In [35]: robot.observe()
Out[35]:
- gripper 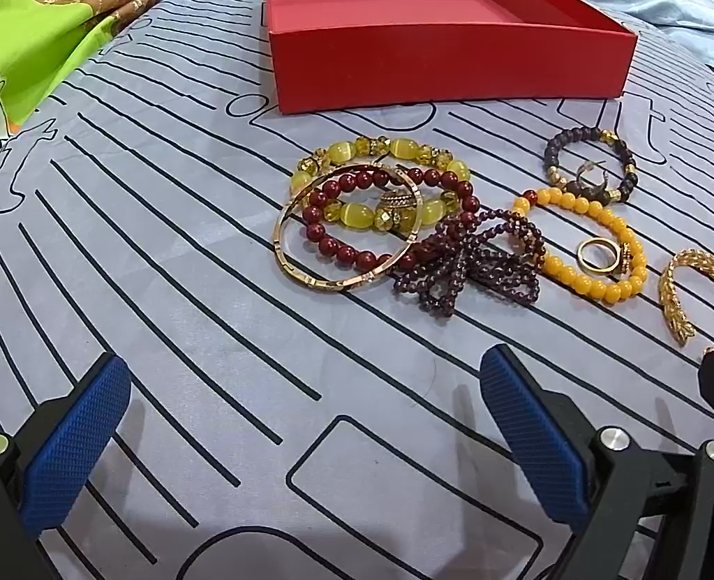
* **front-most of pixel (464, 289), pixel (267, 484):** pixel (267, 484)
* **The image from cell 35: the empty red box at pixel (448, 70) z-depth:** 21.4 cm
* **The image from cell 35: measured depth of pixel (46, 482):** 6.3 cm
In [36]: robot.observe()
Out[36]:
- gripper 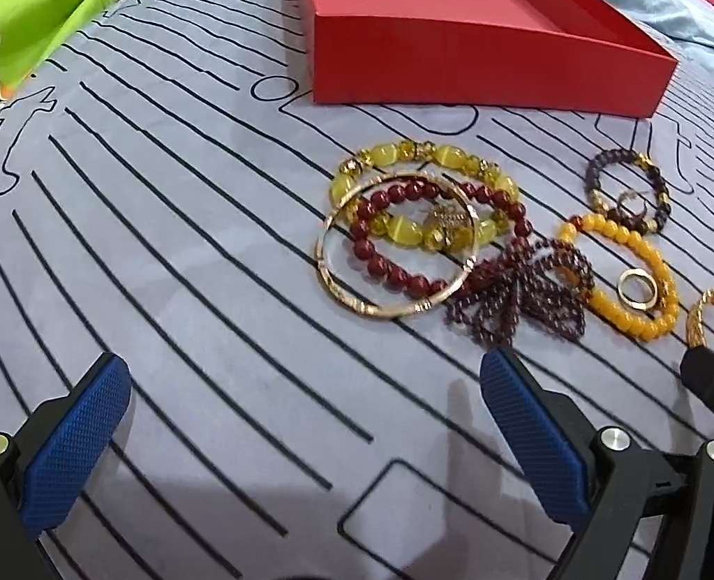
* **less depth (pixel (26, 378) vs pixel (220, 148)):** pixel (26, 378)
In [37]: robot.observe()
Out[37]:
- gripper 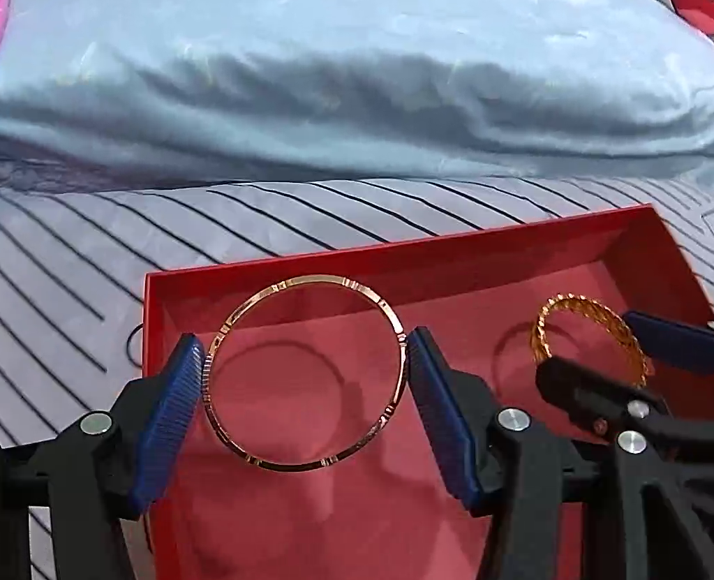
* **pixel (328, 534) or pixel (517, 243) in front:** pixel (328, 534)
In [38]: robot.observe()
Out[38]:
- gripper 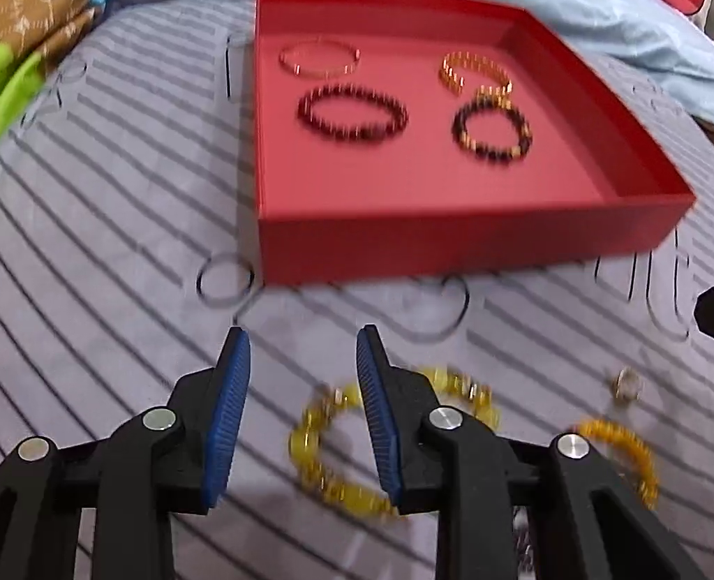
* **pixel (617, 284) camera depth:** 21.5 cm
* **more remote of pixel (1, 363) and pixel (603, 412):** pixel (603, 412)
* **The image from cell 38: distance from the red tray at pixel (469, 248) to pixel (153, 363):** 13.9 cm
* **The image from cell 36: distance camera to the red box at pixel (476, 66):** 19.4 cm
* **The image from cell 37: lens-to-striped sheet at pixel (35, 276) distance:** 17.7 cm
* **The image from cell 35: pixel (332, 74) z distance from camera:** 20.4 cm
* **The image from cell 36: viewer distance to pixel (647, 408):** 13.5 cm
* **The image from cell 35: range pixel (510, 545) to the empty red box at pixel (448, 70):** 22.4 cm
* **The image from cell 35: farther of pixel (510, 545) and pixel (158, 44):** pixel (158, 44)
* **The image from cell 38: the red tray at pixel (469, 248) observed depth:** 17.9 cm
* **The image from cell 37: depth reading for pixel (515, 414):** 8.2 cm
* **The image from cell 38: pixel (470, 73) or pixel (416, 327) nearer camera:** pixel (416, 327)
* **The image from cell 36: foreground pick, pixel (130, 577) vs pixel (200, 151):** pixel (130, 577)
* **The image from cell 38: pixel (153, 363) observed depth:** 15.8 cm
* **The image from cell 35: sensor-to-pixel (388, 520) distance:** 11.2 cm
